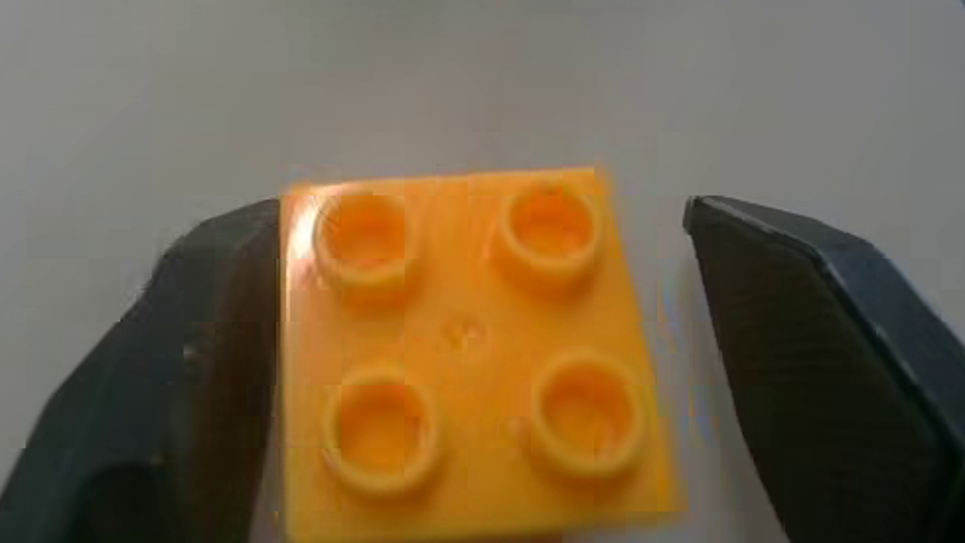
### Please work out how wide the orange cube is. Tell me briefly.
To fit around the orange cube, the fingers should spread 1.4 inches.

